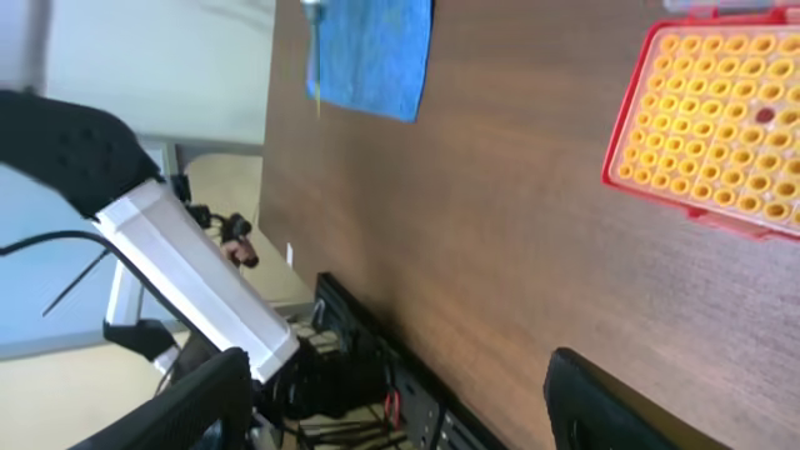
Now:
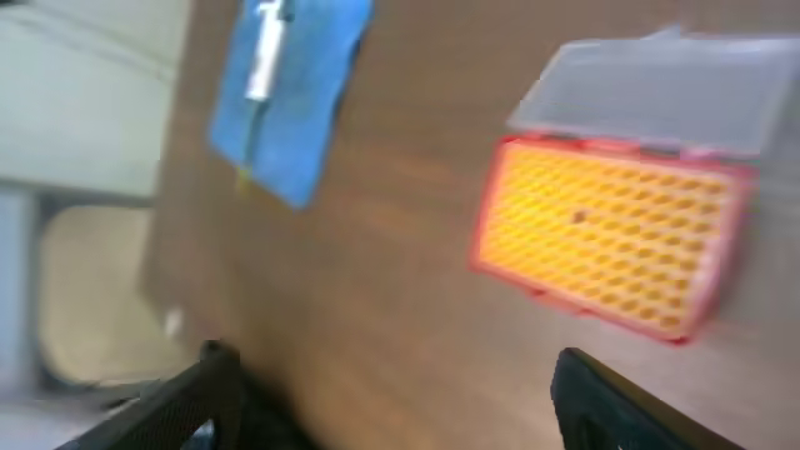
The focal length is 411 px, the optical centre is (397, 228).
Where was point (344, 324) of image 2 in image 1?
[453, 254]
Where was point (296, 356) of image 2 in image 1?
[406, 286]
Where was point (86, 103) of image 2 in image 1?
[202, 56]
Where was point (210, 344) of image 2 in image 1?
[321, 277]
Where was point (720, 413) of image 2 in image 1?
out of view
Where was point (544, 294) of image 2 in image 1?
[707, 215]
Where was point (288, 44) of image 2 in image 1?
out of view
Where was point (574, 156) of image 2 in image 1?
[761, 35]
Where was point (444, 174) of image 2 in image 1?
[567, 85]
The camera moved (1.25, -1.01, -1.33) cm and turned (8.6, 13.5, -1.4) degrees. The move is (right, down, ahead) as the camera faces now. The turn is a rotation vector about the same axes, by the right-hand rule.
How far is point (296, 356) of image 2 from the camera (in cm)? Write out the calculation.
In image 1: (406, 286)
Lens distortion: small
Corrected for the turn = (406, 286) rotated by (-8.6, -13.5, 1.4) degrees = (304, 352)
Parallax in x = 304 - 296 = 8 px, too small to triangulate
Estimated depth ≈ 46.9 cm
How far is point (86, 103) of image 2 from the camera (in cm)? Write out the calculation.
In image 1: (202, 56)
Lens distortion: small
Corrected for the turn = (202, 56) rotated by (-8.6, -13.5, 1.4) degrees = (86, 99)
Parallax in y = 99 - 103 = -4 px, too small to triangulate
Estimated depth ≈ 131.0 cm
